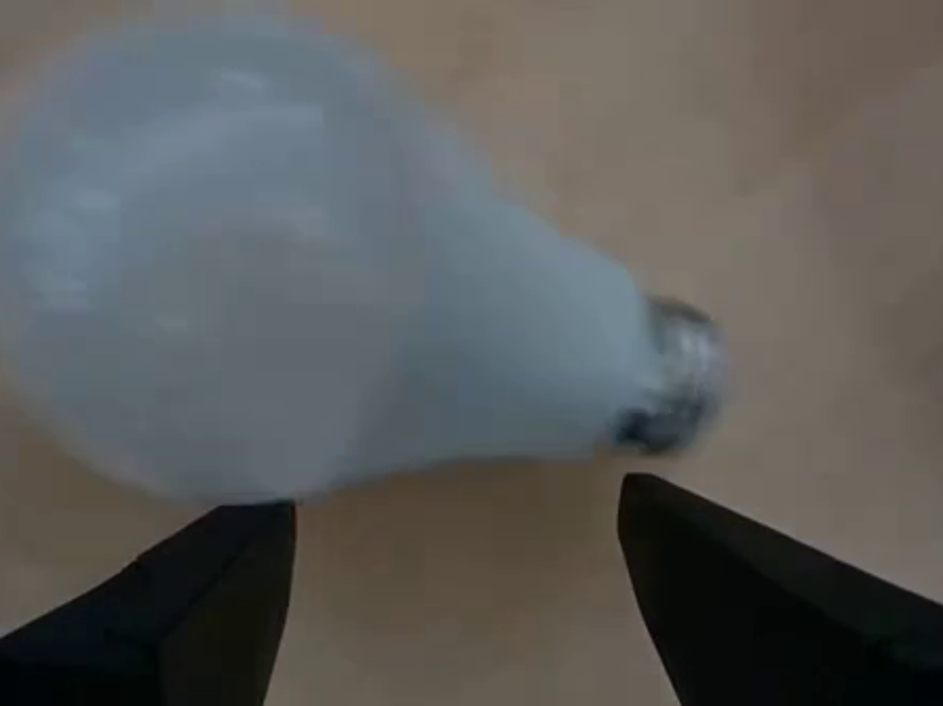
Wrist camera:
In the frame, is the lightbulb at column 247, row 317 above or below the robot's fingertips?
Above
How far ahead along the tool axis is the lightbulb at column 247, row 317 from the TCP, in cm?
Approx. 1.1 centimetres
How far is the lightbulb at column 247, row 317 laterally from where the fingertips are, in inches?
Left: 1.3 inches
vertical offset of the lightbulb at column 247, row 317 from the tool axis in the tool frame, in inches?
Up: 1.1 inches
